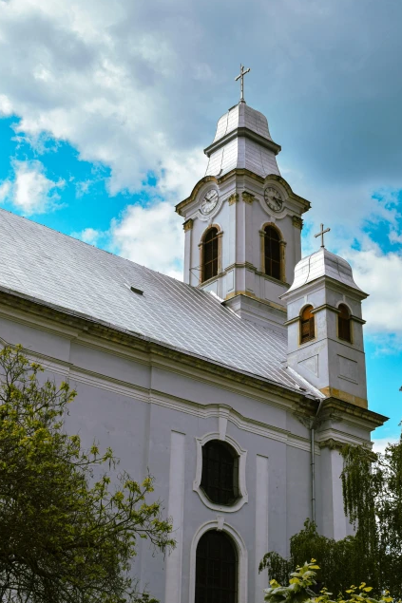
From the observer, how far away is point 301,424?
80.7 ft

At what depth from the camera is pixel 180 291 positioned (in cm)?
2924

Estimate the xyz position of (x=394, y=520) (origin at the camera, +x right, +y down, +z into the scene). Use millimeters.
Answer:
(3956, 4478, 17741)

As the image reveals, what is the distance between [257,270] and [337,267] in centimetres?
488

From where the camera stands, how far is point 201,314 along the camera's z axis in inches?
1092

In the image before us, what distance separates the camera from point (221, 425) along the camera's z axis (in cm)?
2219

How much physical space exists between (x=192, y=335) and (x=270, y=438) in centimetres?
363

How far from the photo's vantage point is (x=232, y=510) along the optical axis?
843 inches

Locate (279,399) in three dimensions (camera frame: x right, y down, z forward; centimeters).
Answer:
(215, 267, 2380)

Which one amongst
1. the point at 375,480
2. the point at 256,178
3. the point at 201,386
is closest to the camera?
the point at 375,480

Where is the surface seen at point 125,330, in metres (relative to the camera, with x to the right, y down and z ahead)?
(-1.80, 0.71, 20.98)

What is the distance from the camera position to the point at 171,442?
21.1 metres

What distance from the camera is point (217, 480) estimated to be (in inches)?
859

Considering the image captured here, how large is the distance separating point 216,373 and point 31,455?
1162 cm

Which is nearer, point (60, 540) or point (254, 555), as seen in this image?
point (60, 540)

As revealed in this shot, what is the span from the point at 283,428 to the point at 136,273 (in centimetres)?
743

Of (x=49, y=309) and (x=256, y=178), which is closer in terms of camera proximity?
(x=49, y=309)

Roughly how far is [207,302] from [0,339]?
12.4 m

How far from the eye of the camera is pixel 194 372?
22088 millimetres

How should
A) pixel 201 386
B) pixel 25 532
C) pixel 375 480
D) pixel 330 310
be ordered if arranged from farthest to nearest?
pixel 330 310
pixel 201 386
pixel 375 480
pixel 25 532

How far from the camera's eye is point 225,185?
35091 mm

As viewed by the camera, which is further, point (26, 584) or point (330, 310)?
point (330, 310)

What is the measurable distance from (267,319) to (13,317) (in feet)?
46.2
